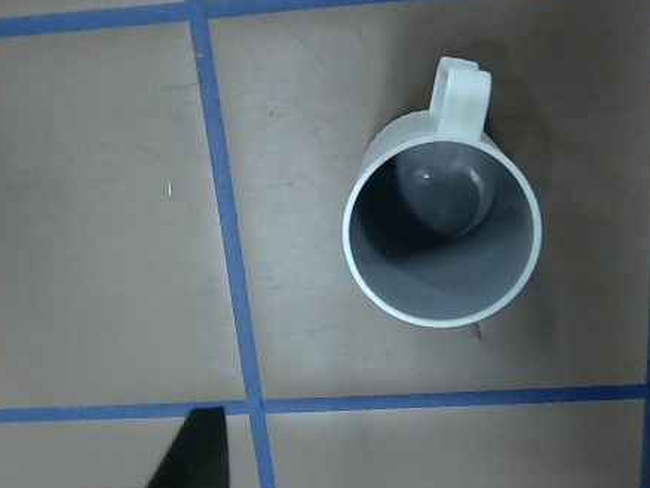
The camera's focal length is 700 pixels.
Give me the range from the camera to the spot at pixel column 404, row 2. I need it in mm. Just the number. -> 339
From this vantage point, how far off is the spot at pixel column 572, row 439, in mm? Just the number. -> 418
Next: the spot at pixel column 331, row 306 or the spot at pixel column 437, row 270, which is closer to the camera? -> spot at pixel column 437, row 270
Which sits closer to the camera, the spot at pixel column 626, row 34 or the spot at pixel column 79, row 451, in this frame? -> spot at pixel column 626, row 34
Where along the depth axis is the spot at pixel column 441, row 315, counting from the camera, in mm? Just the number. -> 298
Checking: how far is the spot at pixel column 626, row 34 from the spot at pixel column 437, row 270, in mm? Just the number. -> 152
